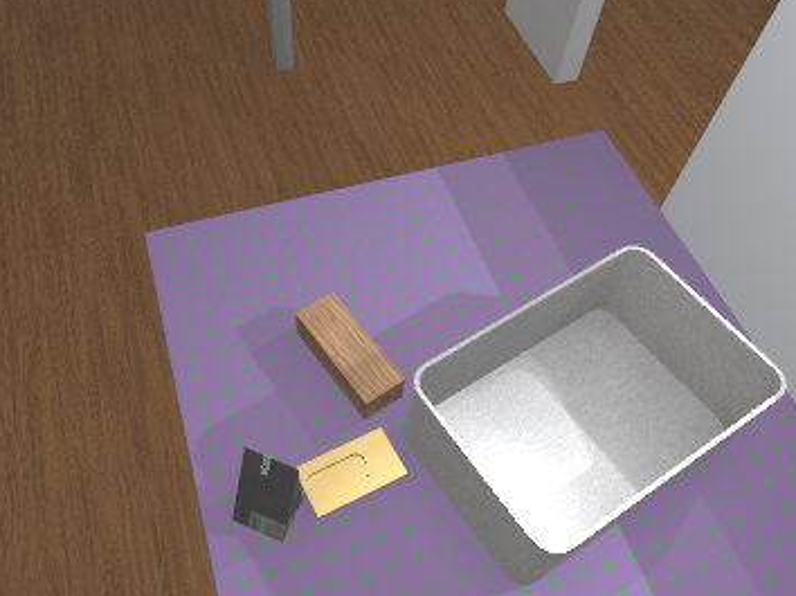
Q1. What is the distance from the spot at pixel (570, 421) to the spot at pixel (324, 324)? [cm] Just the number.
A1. 31.6

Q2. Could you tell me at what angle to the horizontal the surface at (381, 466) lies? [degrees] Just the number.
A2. 0

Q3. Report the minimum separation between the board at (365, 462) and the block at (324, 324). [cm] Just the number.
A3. 1.9

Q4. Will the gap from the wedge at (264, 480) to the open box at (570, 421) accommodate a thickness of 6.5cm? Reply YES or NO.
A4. YES

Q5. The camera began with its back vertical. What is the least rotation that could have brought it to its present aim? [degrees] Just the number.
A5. 56

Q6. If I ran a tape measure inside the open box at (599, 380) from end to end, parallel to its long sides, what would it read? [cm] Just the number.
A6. 32.6

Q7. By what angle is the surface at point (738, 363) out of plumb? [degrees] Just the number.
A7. 0

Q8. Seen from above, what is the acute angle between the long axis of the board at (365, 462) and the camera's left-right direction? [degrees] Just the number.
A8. 30

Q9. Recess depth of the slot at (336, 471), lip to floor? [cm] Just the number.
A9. 0.6

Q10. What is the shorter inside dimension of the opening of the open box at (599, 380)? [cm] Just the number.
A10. 21.8

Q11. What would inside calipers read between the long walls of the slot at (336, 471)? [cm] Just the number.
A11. 2.1

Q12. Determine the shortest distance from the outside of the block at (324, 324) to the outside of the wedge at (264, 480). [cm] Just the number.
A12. 12.3

